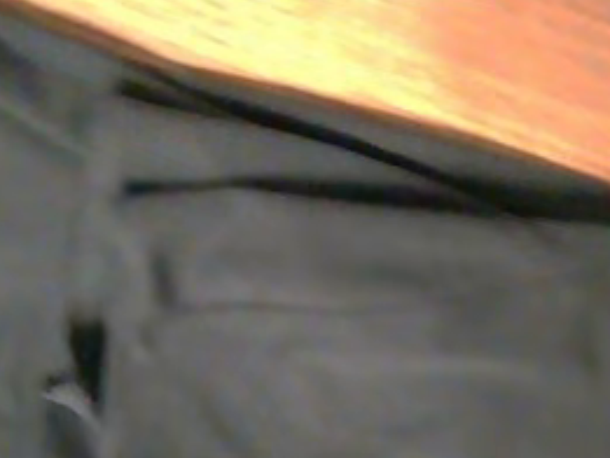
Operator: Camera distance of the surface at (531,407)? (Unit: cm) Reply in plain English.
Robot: Close to 29.3 centimetres.
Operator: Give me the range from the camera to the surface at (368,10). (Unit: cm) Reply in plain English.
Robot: 28.9 centimetres or so.
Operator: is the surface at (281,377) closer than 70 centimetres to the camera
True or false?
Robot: true
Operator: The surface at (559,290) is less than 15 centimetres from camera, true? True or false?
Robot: false
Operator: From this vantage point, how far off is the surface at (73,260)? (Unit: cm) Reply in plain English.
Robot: Estimated at 29.5 centimetres.
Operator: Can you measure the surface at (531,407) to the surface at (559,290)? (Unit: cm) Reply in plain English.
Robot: Roughly 4.8 centimetres.
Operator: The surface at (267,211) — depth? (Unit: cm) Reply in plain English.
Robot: 28.8 centimetres from the camera.
